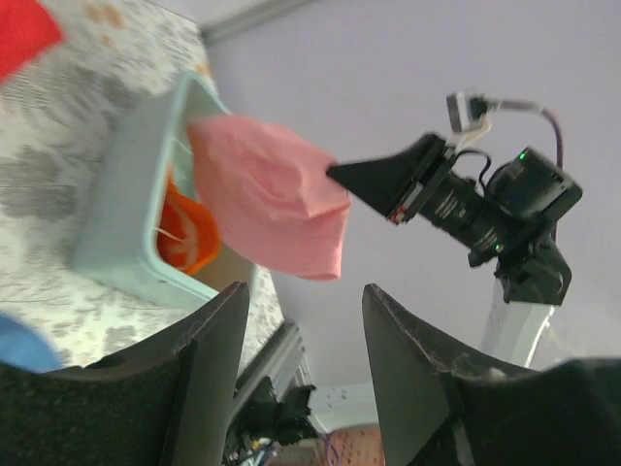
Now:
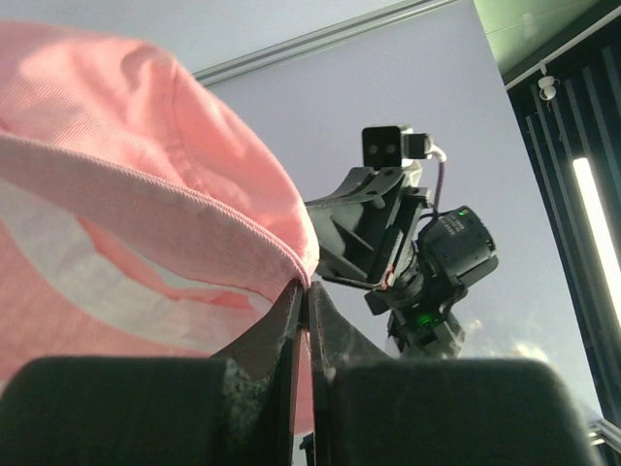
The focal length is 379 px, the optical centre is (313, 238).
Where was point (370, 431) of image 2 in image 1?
on the gripper
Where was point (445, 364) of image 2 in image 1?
on the gripper
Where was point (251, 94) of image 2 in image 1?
[384, 0]
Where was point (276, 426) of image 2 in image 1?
on the gripper
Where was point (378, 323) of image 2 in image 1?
[493, 265]
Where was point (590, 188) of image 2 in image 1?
out of view
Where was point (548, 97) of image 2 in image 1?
out of view
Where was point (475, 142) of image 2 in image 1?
out of view
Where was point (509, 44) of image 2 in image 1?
out of view
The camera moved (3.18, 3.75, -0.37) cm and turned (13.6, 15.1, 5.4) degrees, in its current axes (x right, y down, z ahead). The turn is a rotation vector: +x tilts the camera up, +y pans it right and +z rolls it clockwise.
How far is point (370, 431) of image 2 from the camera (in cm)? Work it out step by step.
Match in image 1: it moves with the camera, so can't triangulate
Depth by eye: about 3.0 cm
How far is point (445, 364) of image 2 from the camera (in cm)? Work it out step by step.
Match in image 1: it moves with the camera, so can't triangulate
Depth by eye: about 3.4 cm
